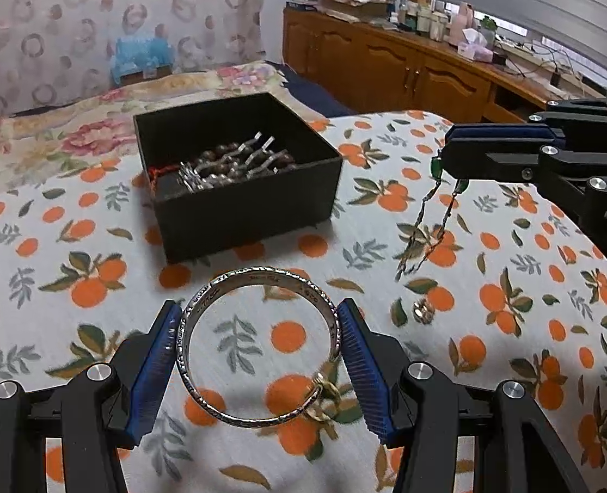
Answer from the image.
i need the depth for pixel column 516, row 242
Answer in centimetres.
Depth: 27.1 centimetres.
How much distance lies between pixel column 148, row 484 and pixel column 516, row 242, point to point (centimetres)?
Somewhere around 33.3 centimetres.
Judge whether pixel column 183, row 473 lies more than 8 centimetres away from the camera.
yes
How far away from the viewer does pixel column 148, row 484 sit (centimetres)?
Roughly 11.8 centimetres from the viewpoint.
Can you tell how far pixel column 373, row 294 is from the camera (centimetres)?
Close to 21.6 centimetres.
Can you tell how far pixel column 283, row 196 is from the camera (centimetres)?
Maybe 21.7 centimetres.
